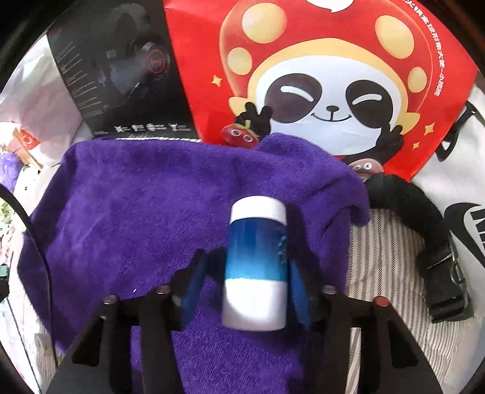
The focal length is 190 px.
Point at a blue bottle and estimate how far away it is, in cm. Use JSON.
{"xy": [256, 264], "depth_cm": 9.2}
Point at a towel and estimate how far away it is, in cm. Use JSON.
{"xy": [123, 215], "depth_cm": 14.6}
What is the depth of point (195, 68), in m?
0.106
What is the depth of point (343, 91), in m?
0.091
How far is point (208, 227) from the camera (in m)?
0.137
